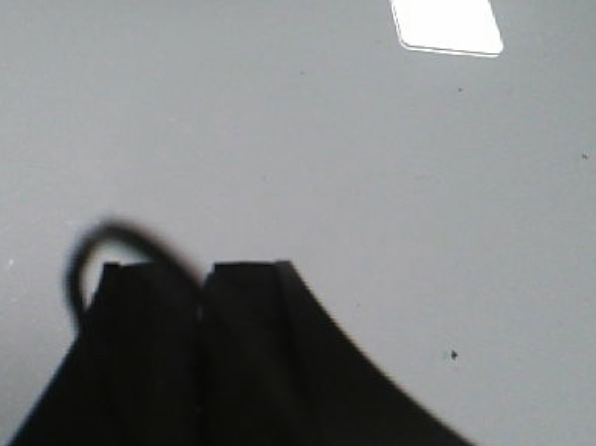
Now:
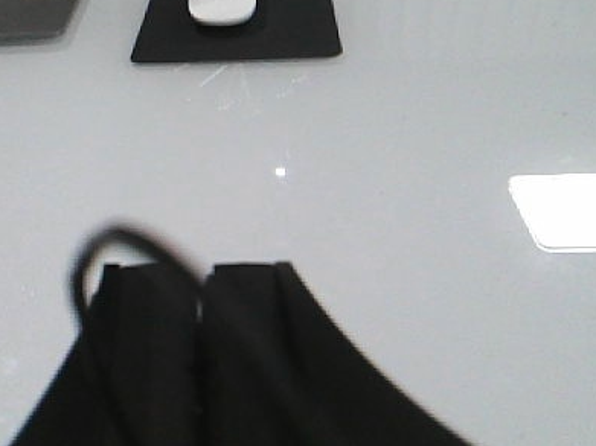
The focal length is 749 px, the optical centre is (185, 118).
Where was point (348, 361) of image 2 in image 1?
on the gripper
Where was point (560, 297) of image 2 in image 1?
[416, 326]
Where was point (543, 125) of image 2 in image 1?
[439, 97]
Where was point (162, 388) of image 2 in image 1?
on the gripper
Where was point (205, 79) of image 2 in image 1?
out of view
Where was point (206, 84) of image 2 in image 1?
out of view
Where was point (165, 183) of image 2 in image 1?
[39, 134]
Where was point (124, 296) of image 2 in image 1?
on the gripper
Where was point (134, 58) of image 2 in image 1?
out of view
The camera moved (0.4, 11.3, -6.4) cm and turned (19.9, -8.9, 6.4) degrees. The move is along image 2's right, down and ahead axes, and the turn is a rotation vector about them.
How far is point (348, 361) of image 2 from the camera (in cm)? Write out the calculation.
In image 1: it moves with the camera, so can't triangulate
Depth ≈ 8.6 cm
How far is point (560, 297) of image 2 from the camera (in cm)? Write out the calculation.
In image 1: (416, 326)
Lens distortion: small
Without the rotation = (416, 326) rotated by (-19.9, 8.9, -6.4) degrees = (654, 636)
Shift in y = 636 − 297 = 339 px
Pixels from centre = 636 − 118 = 518 px
Depth = (focal length × move down − pixels from centre × move ahead) / shift = (749 × 11.3 − 518 × (-6.4)) / 339 = (8463.7 − (-3315.2)) / 339 = 11778.9 / 339 = 34.7 cm
